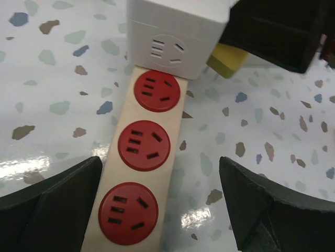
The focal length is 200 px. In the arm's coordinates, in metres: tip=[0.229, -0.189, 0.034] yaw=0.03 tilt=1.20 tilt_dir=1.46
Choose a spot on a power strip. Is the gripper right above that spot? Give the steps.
Power strip: pixel (147, 146)
Where the gripper would land: (159, 161)
Offset right in the image: about -0.012 m
Offset up in the image: about 0.007 m
Image right, in the arm's axes = (cos(yaw), sin(yaw)) = (cos(0.03), sin(0.03)) = (1.000, 0.030)
Image up, in the arm's axes = (-sin(yaw), cos(yaw)) = (-0.030, 1.000)
Move = offset right * image right + offset up * image up = -0.012 * (1.000, 0.030) + 0.007 * (-0.030, 1.000) = (-0.012, 0.007) m
Goal = tip + move = (0.229, -0.189) + (-0.012, 0.007) = (0.217, -0.182) m
Length of the move = sqrt((-0.012)^2 + 0.007^2) = 0.014 m
Lined up (within 0.02 m)? 0.014 < 0.02, so yes
